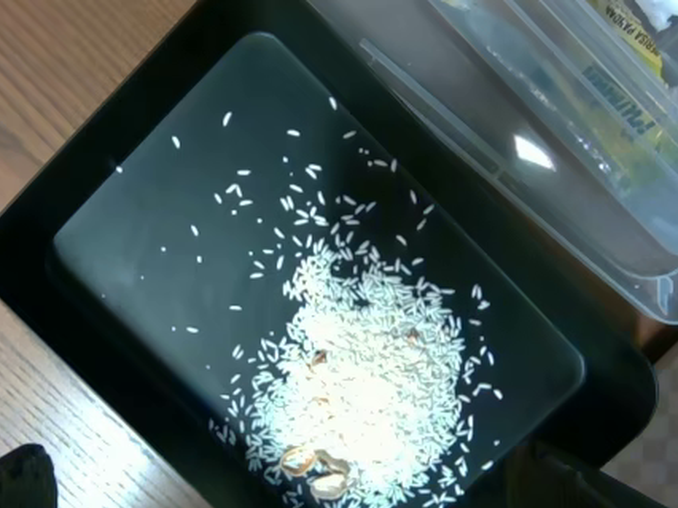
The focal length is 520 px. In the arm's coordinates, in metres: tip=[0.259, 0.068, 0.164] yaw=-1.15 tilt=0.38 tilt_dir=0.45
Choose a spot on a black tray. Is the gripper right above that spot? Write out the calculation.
Black tray: at (608, 411)
Where the gripper would land: (278, 327)
Gap right in the picture ≈ 0.160 m
Gap up in the picture ≈ -0.037 m
Picture right, in the arm's axes = (cos(yaw), sin(yaw)) = (cos(-1.15), sin(-1.15)) = (0.408, -0.913)
Picture up, in the arm's axes = (-sin(yaw), cos(yaw)) = (0.913, 0.408)
Move = gap right · picture right + gap up · picture up = 0.160 · (0.408, -0.913) + (-0.037) · (0.913, 0.408) = (0.031, -0.161) m
New position = tip + move = (0.259, 0.068) + (0.031, -0.161) = (0.290, -0.093) m
Length of the move = √(0.031² + (-0.161)²) = 0.164 m
Lined up (within 0.02 m)? 0.164 ≥ 0.02, so no
